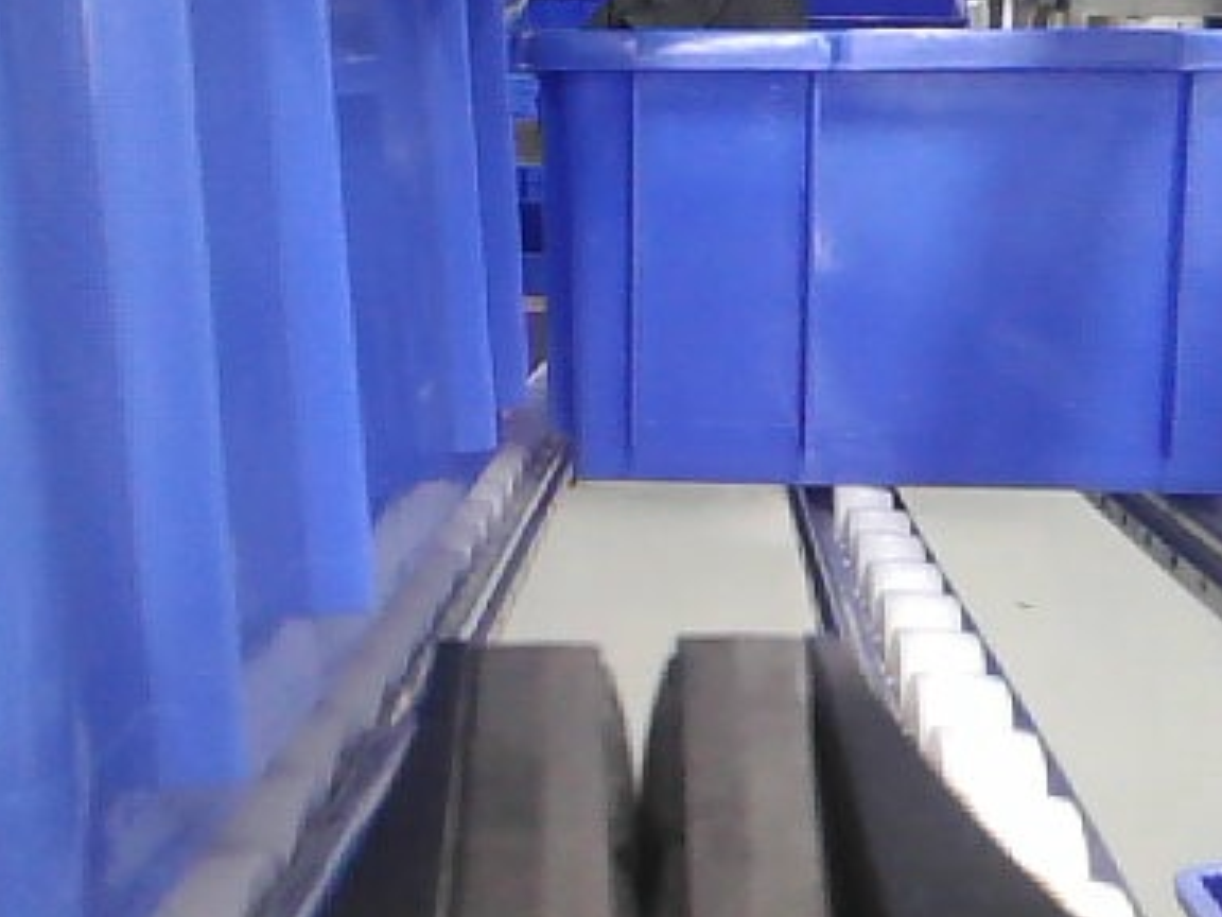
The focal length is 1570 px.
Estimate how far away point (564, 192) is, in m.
0.59
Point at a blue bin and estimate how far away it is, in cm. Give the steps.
Location: (1121, 259)
Opposite edges: (998, 480), (1009, 31)
Apparent size = √((1009 − 998)² + (480 − 31)²) = 449 px
Real size ≈ 16.9 cm
Depth = focal length × real size ÷ apparent size = 1570 × 16.9 ÷ 449 = 59.1 cm
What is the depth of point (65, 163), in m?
0.20
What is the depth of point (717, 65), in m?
0.57
